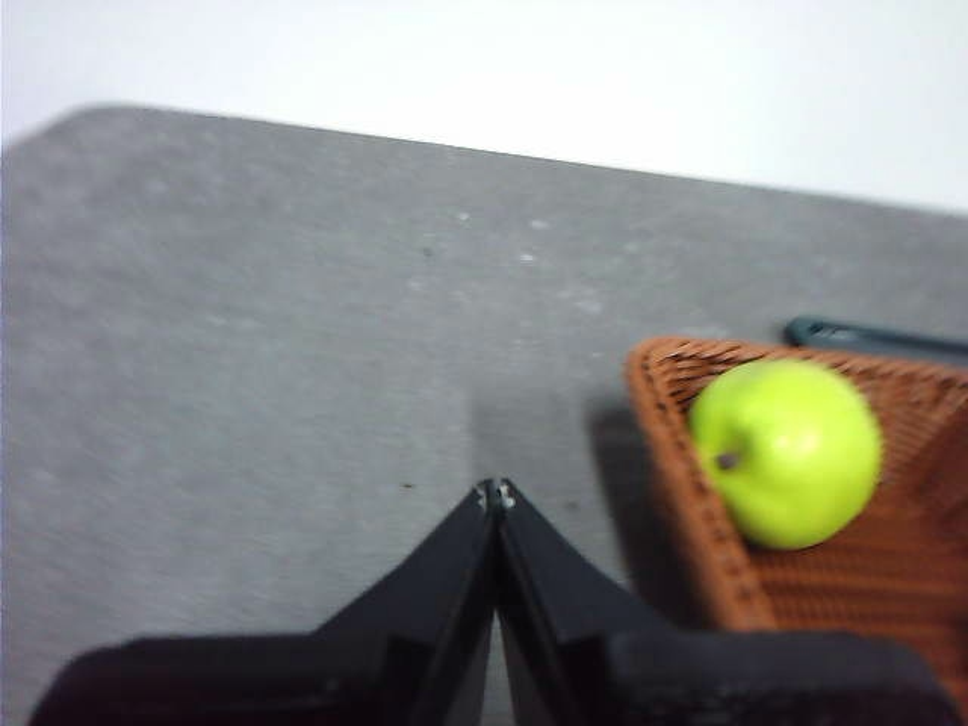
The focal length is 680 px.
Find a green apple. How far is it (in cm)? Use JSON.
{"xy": [787, 452], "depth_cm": 24.4}
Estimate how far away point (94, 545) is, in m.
0.251
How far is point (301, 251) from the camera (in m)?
0.472
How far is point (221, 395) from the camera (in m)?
0.333
